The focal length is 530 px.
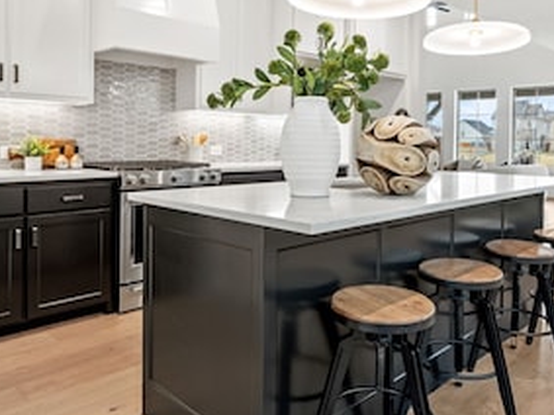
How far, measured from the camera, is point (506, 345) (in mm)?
2975

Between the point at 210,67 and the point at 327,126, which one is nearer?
the point at 327,126

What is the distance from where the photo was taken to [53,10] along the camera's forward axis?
3.35 meters

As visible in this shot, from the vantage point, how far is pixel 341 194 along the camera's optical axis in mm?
2213

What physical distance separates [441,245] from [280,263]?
1013 millimetres

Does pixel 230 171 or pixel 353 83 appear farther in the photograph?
pixel 230 171

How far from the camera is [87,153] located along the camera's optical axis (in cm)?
395

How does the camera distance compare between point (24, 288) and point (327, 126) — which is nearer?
point (327, 126)

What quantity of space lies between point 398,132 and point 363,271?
0.57 metres

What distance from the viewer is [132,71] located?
13.4 feet

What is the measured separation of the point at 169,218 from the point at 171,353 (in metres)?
0.51

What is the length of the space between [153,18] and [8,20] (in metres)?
0.88

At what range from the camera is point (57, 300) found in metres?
3.30

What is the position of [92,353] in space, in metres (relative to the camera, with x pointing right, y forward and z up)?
(-0.94, 2.96, -0.73)

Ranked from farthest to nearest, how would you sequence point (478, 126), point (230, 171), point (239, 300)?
point (478, 126), point (230, 171), point (239, 300)

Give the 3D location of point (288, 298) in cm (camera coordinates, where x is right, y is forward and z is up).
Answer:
(4, 173, -27)

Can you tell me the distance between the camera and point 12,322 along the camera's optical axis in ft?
10.3

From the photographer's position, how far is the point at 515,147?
10.7 metres

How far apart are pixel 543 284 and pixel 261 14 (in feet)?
10.7

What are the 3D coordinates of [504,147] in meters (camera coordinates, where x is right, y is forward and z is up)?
(4.82, 10.79, 1.29)

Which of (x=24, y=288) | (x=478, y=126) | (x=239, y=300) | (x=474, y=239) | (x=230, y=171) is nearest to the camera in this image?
(x=239, y=300)

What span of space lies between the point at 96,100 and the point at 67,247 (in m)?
1.21

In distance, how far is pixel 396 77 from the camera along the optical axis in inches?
226
